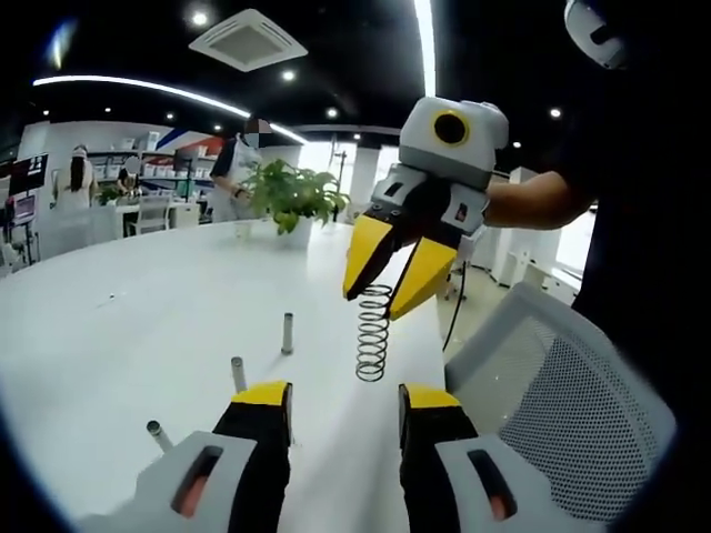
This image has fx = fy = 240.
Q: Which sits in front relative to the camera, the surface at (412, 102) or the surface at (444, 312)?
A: surface at (444, 312)
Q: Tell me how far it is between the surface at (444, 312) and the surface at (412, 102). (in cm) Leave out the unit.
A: 342.0
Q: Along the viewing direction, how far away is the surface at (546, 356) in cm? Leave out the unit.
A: 17.7
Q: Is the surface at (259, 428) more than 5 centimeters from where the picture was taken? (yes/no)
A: Yes
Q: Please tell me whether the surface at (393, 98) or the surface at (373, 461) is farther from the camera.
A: surface at (393, 98)
